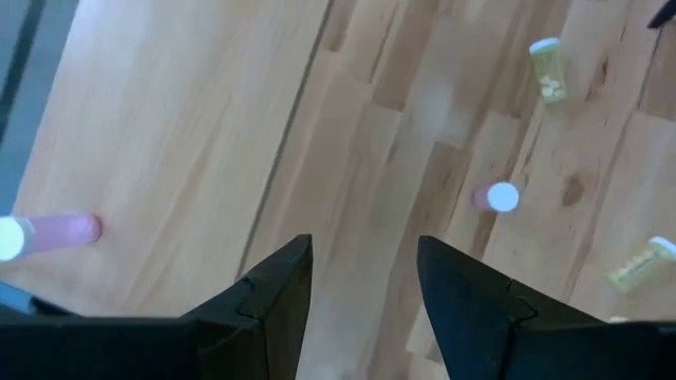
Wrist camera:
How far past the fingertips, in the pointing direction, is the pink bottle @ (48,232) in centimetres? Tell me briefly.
Approximately 9.8 centimeters.
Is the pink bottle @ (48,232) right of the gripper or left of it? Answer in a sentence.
I'm going with left.
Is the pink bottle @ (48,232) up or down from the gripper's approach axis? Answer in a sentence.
Go down.
